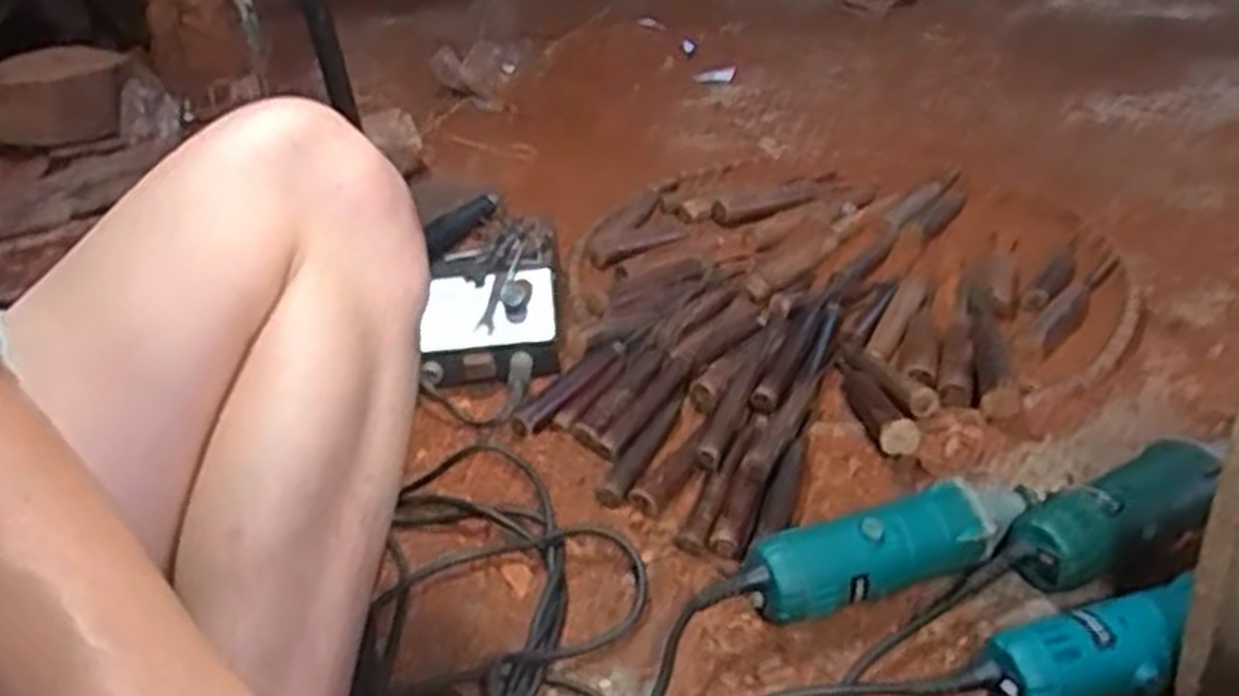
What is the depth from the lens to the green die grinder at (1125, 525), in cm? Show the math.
Opposite edges: (1013, 568), (1223, 458)
Actual size across the line of sight ≈ 14.9 cm
Size in pixels = √((1223 - 1013)² + (568 - 458)²) = 237 px
Focal length ≈ 1030 px
Distance = focal length × actual size / size in pixels = 1030 × 14.9 / 237 = 64.8 cm
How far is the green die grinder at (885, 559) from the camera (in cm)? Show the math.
Opposite edges: (758, 588), (1030, 502)
Actual size across the line of sight ≈ 17.6 cm
Size in pixels = √((1030 - 758)² + (588 - 502)²) = 285 px
Distance = focal length × actual size / size in pixels = 1030 × 17.6 / 285 = 63.6 cm
